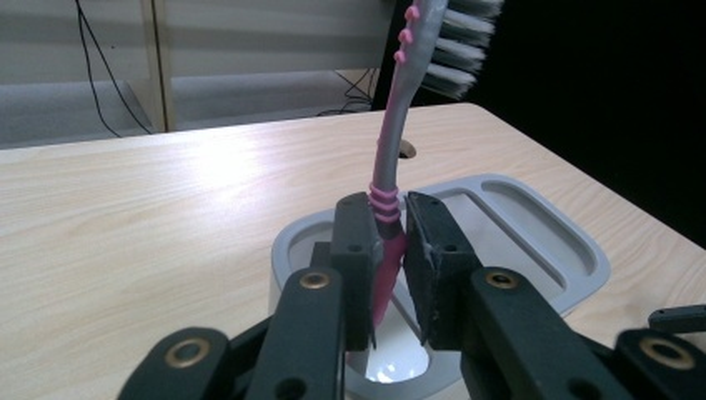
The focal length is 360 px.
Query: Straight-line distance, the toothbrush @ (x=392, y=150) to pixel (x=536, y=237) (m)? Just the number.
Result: 0.132
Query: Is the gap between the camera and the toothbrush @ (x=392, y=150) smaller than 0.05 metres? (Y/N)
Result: N.
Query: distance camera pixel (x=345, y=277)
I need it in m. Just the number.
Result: 0.076
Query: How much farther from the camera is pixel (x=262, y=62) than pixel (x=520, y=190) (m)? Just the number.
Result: 1.312
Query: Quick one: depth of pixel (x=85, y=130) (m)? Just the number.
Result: 1.327
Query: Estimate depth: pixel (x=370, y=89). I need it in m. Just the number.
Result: 2.219
